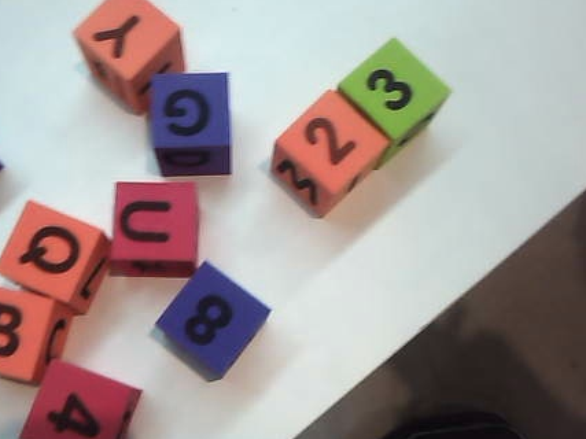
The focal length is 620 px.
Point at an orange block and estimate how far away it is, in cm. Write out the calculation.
Position in the image: (131, 43)
Opposite edges: (100, 81), (163, 13)
Size in pixels = √((163 - 100)² + (81 - 13)²) = 93 px
True size ≈ 6.4 cm
Distance = focal length · true size / size in pixels = 620 · 6.4 / 93 = 42.7 cm
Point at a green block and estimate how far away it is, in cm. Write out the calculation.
Position in the image: (398, 93)
Opposite edges: (360, 64), (419, 131)
Size in pixels = √((419 - 360)² + (131 - 64)²) = 89 px
True size ≈ 5.7 cm
Distance = focal length · true size / size in pixels = 620 · 5.7 / 89 = 39.7 cm
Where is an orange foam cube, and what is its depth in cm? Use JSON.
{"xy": [11, 331], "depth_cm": 36.9}
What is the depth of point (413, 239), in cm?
42.2
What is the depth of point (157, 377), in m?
0.411
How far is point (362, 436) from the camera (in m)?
1.121
